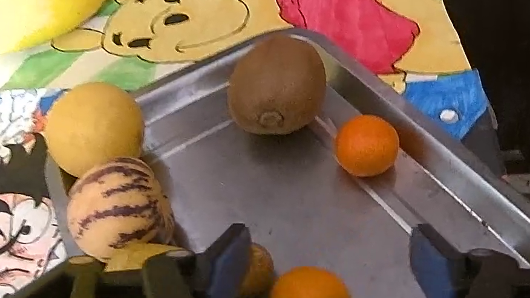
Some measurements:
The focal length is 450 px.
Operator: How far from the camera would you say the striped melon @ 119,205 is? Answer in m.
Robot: 0.172 meters
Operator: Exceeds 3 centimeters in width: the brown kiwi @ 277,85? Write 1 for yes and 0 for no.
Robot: 1
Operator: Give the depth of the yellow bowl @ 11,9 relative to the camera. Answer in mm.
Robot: 286 millimeters
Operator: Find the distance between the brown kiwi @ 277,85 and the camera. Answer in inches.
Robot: 9.3 inches
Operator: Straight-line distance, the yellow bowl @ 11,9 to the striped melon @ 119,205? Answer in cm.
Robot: 23.9 centimeters
